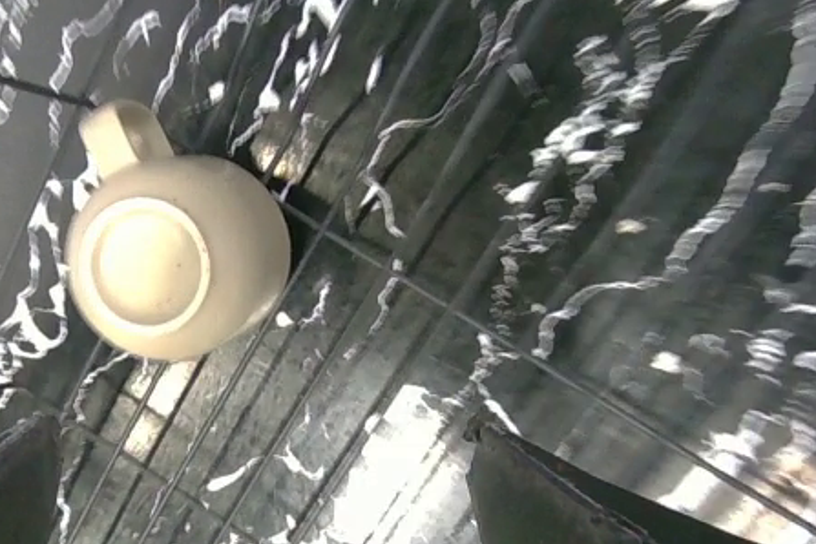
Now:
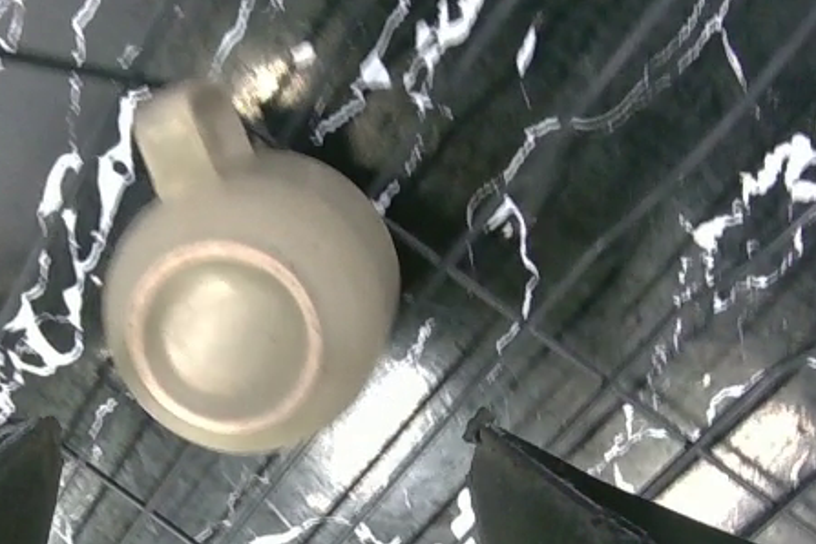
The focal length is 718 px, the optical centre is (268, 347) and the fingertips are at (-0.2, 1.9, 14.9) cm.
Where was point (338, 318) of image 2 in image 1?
[223, 247]
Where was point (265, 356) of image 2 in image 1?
[174, 278]
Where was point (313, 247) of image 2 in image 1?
[202, 199]
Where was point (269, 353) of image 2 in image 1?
[176, 275]
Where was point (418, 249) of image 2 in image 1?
[305, 220]
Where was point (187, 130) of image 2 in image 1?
[117, 130]
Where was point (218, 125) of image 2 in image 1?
[146, 133]
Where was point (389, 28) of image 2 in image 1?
[277, 68]
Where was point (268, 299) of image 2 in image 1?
[173, 236]
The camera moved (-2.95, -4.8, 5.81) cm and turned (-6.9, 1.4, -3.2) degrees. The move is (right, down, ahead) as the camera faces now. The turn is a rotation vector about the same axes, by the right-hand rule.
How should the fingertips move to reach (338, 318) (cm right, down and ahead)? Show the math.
In image 1: (223, 247)
Lens distortion: small
Without the rotation = (223, 247) rotated by (6.9, -1.4, 3.2) degrees = (212, 154)
Parallax in y = 154 - 318 = -164 px
Pixels from centre = 154 - 347 = -193 px
Depth = (focal length * move down - pixels from centre * move ahead) / parallax = (718 * (-4.8) - (-193) * 5.81) / (-164) = (-3446.4 - (-1121.33)) / (-164) = -2325.07 / (-164) = 14.2 cm
Right of the camera = (x - centre x) * depth / focal length = (338 - 268) * 14.2 / 718 = 1.4 cm
Down from the camera = (y - centre y) * depth / focal length = (318 - 347) * 14.2 / 718 = -0.6 cm
Offset = (right, down, depth) - fingertips = (1.4, -0.6, 14.2) - (-0.2, 1.9, 14.9) = (1.6, -2.5, -0.7) cm
Between the fingers? no
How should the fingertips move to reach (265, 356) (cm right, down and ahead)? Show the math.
In image 1: (174, 278)
Lens distortion: small
Without the rotation = (174, 278) rotated by (6.9, -1.4, 3.2) degrees = (161, 183)
Parallax in y = 183 - 356 = -173 px
Pixels from centre = 183 - 347 = -164 px
Depth = (focal length * move down - pixels from centre * move ahead) / parallax = (718 * (-4.8) - (-164) * 5.81) / (-173) = (-3446.4 - (-952.84)) / (-173) = -2493.56 / (-173) = 14.4 cm
Right of the camera = (x - centre x) * depth / focal length = (265 - 268) * 14.4 / 718 = -0.1 cm
Down from the camera = (y - centre y) * depth / focal length = (356 - 347) * 14.4 / 718 = 0.2 cm
Offset = (right, down, depth) - fingertips = (-0.1, 0.2, 14.4) - (-0.2, 1.9, 14.9) = (0.1, -1.7, -0.5) cm
Between the fingers? maybe
